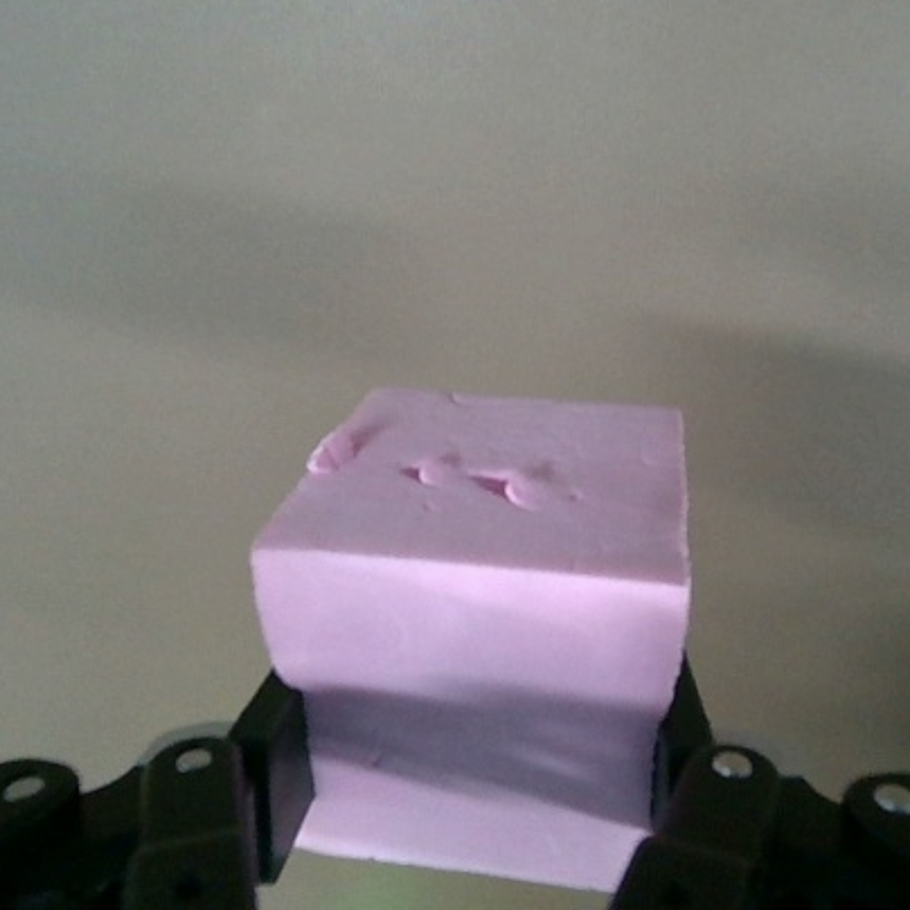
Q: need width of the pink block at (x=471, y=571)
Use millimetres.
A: Close to 61 mm.
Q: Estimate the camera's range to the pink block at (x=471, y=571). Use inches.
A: Around 4.7 in.
